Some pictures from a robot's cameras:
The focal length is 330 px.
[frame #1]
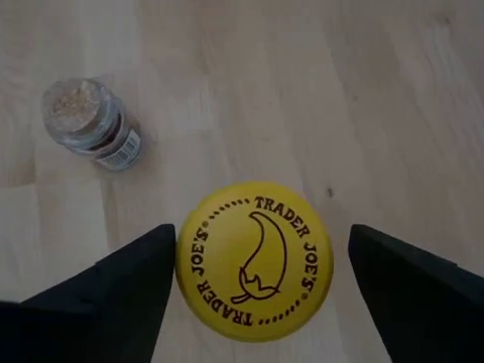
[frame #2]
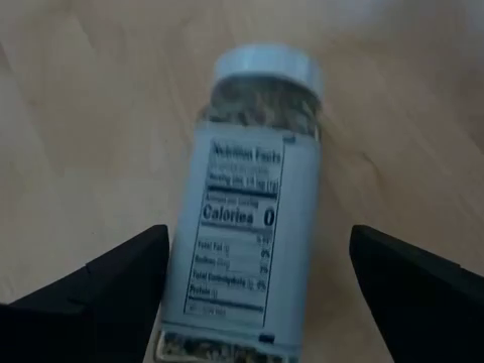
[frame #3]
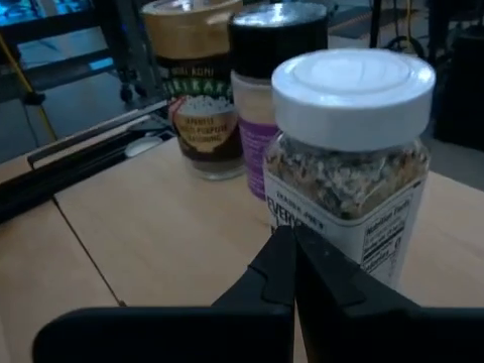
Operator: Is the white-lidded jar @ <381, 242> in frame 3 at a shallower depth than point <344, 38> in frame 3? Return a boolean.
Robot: True
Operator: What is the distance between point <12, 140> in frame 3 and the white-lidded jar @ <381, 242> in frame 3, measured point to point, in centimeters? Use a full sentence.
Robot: Measured in 3D, the distance from point <12, 140> in frame 3 to the white-lidded jar @ <381, 242> in frame 3 is 290.5 centimeters.
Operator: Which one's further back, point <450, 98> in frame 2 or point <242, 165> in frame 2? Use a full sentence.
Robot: As for point <450, 98> in frame 2 and point <242, 165> in frame 2, the farther away is point <450, 98> in frame 2.
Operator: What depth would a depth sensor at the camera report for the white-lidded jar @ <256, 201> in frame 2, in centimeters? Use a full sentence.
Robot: Looking through the camera, the white-lidded jar @ <256, 201> in frame 2 is about 9.7 centimeters away.
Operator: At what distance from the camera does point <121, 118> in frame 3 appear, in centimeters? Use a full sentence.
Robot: From the lens, point <121, 118> in frame 3 is about 68.1 centimeters away.
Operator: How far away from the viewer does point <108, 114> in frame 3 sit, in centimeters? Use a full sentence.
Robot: The picture puts point <108, 114> in frame 3 at a depth of 263.7 centimeters.
